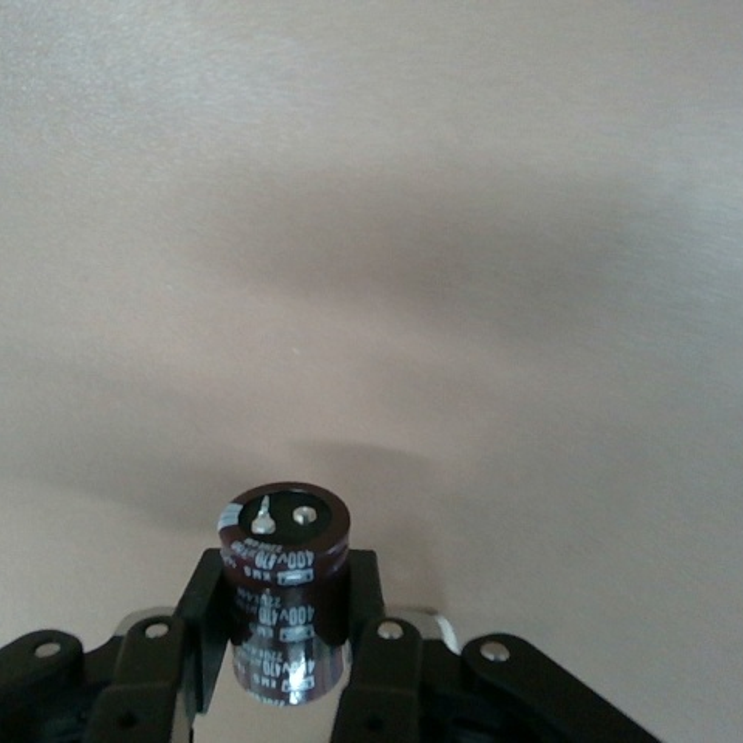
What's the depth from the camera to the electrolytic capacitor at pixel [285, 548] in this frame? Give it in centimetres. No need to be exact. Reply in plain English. The electrolytic capacitor at pixel [285, 548] has a depth from the camera of 13 cm.
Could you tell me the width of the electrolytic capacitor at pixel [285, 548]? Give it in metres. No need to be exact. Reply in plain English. The electrolytic capacitor at pixel [285, 548] has a width of 0.03 m.
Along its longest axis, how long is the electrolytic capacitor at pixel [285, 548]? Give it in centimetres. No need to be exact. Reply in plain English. The span of the electrolytic capacitor at pixel [285, 548] along its longest direction is 5 cm.
